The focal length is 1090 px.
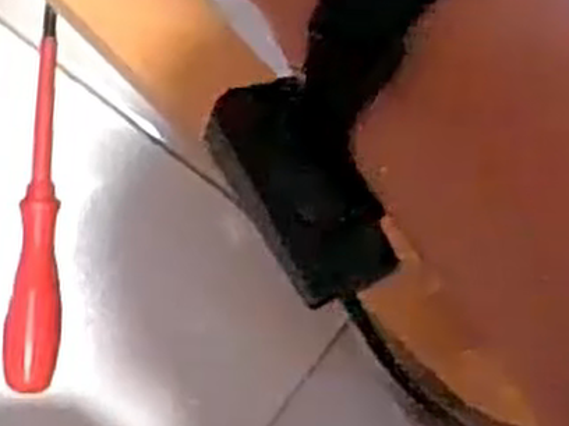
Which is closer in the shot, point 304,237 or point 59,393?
point 304,237

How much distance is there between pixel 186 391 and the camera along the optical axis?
21.69 inches

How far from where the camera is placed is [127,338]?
1.800 ft

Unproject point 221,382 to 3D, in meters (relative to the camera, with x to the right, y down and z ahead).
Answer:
(-0.032, 0.087, 0.554)

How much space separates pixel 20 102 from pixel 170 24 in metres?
0.122

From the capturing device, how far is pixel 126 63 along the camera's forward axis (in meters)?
0.449

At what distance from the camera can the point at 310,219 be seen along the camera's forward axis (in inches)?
12.33

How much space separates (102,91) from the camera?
539mm

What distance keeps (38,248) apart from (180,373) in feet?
0.317

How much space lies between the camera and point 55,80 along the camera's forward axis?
1.755 ft

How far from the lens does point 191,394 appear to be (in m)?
0.551

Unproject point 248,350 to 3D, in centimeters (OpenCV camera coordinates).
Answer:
(-1.8, 7.0, 55.5)

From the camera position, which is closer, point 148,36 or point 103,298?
point 148,36

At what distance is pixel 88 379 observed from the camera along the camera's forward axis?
547mm

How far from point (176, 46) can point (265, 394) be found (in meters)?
0.200

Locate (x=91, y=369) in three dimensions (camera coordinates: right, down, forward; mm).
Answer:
(-98, 80, 547)

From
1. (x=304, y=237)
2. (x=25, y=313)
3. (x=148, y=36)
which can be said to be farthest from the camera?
(x=25, y=313)

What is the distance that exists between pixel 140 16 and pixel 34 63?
10.8cm

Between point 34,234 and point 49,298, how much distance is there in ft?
0.109

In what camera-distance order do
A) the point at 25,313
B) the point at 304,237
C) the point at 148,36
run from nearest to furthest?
the point at 304,237 → the point at 148,36 → the point at 25,313

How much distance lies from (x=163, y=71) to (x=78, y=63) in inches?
4.07

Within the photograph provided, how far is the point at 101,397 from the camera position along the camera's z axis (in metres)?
0.547

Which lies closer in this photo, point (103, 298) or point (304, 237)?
point (304, 237)
